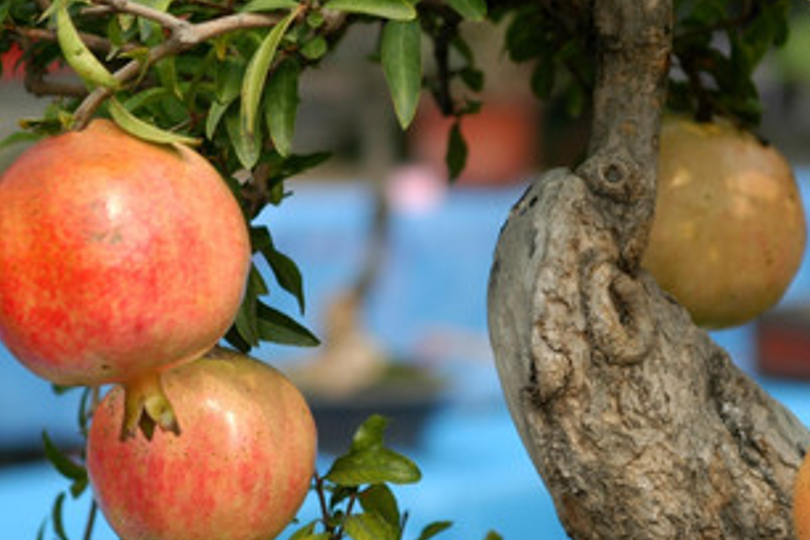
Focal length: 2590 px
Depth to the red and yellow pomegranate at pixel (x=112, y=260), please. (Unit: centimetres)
I'd estimate 64.0 cm.
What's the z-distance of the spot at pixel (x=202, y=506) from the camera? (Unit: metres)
Depth: 0.714 m.
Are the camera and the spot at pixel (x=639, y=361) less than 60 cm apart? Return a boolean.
False
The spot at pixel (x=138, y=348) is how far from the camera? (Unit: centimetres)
65.0 cm.
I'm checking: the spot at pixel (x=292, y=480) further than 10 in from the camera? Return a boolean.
True
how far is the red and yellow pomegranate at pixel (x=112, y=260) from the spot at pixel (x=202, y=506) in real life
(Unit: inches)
About 3.9 in apart.
